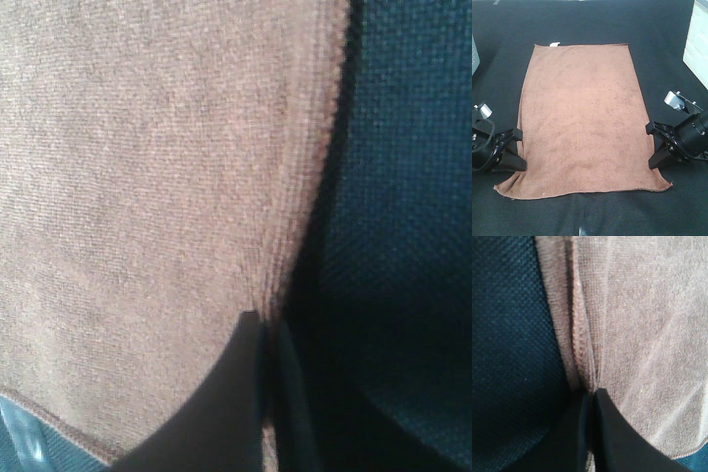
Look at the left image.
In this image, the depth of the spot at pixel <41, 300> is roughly 7 in.
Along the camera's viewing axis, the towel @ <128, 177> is 5 in out.
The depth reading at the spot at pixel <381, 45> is 3 in.
